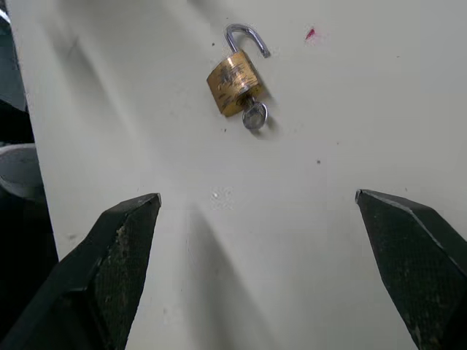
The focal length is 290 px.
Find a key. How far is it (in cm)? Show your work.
Pixel: (254, 115)
Opposite edges: (252, 129), (258, 102)
Apparent size = sqrt((258 - 252)^2 + (129 - 102)^2) = 28 px
Actual size: about 1.3 cm
Distance = focal length * actual size / apparent size = 290 * 1.3 / 28 = 13.5 cm
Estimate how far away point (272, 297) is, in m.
0.111
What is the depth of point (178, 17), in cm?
17.5
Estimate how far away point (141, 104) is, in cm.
16.6
